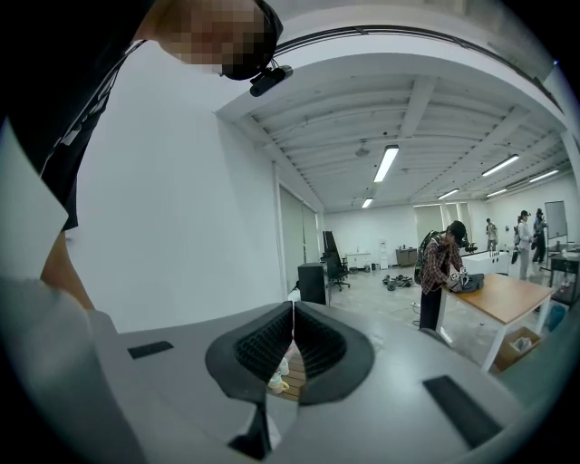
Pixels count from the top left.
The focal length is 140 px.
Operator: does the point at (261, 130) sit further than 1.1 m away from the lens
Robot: Yes
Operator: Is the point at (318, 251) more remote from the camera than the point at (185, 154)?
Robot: Yes
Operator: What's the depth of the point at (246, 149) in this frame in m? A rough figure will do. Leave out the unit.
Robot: 1.4
